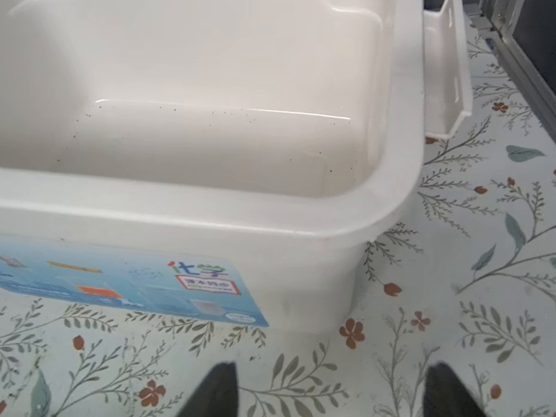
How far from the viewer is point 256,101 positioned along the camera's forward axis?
14.75 inches

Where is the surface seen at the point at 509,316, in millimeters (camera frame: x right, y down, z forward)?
(154, 67, 257)

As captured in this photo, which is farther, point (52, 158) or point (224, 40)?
point (52, 158)

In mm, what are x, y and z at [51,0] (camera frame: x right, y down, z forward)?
(-183, -162, 339)

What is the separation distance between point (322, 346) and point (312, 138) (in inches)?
6.62

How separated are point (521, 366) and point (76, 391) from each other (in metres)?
0.28

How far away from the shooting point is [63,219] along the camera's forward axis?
13.6 centimetres

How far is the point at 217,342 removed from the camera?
0.28 metres

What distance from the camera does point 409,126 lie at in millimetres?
128

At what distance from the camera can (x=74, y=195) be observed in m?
0.13

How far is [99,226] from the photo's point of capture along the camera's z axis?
0.14 meters

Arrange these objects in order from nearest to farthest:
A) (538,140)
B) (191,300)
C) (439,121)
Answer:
(439,121)
(191,300)
(538,140)

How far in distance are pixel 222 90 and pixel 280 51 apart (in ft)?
0.25

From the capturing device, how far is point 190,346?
0.28m

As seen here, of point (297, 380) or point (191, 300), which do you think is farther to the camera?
point (297, 380)

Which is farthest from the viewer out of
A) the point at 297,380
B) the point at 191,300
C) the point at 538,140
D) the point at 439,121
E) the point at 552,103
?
the point at 552,103

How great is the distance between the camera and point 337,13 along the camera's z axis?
0.939 ft

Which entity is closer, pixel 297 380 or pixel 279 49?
pixel 297 380

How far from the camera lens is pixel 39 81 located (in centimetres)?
36.1

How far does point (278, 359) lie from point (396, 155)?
184 mm

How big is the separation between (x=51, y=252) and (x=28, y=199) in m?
0.08

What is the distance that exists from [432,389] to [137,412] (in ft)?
0.73

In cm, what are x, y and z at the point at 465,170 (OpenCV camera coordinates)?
(15.8, -3.0, 31.8)
